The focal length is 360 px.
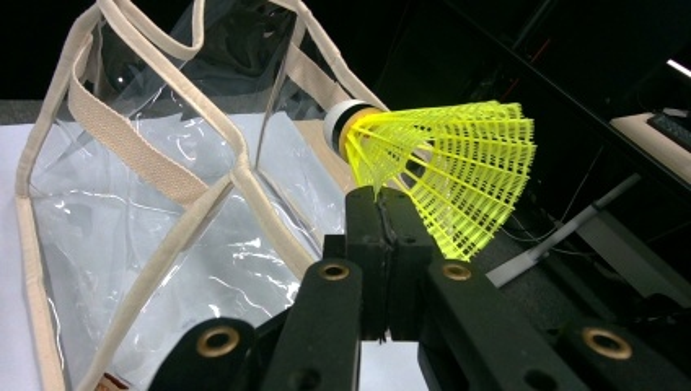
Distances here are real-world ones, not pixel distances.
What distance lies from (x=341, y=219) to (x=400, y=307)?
1.186ft

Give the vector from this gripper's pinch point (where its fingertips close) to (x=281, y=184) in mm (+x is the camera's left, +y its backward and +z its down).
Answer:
(88, -328, -19)

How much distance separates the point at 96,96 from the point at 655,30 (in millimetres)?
1473

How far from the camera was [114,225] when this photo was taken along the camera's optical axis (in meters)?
0.323

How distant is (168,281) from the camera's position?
311mm

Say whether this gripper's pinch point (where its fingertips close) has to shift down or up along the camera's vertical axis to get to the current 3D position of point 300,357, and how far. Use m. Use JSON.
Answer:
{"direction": "down", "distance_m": 0.016}

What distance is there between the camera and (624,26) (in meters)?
1.170

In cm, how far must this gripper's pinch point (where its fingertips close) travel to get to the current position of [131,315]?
15.5

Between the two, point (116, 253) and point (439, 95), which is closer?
point (116, 253)

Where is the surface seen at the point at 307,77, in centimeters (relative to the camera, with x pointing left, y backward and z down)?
(3.4, -31.6, -10.5)

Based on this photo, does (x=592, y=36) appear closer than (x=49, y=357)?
No

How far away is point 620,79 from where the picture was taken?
1.166 metres

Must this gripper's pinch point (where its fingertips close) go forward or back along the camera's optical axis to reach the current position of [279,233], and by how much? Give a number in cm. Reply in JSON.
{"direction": "forward", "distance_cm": 3.3}

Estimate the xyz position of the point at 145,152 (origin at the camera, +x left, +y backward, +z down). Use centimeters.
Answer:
(11.4, -20.2, -2.4)

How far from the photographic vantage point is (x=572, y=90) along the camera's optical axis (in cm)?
134.1

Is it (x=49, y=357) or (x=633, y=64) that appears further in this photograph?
(x=633, y=64)

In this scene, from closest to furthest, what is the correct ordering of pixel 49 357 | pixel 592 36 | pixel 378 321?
1. pixel 378 321
2. pixel 49 357
3. pixel 592 36

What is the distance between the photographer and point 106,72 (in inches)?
8.81

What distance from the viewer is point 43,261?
279 mm

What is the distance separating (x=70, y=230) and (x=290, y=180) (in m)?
0.230

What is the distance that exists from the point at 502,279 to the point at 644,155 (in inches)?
30.18

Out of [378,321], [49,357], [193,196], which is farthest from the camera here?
[49,357]

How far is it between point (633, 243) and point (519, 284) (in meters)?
0.407

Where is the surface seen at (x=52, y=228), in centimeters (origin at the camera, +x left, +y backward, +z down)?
(25.0, -30.1, 2.9)

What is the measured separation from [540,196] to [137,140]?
1.815 m

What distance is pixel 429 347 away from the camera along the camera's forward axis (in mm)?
76

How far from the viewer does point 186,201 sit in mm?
207
